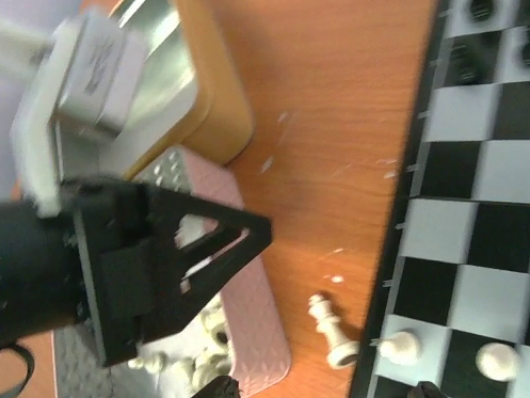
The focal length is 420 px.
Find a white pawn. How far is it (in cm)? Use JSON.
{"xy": [344, 349], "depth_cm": 23.1}
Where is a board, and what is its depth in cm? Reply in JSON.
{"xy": [525, 240], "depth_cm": 19.1}
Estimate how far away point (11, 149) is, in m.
0.591
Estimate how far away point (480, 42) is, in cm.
22.4
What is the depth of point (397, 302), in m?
0.217
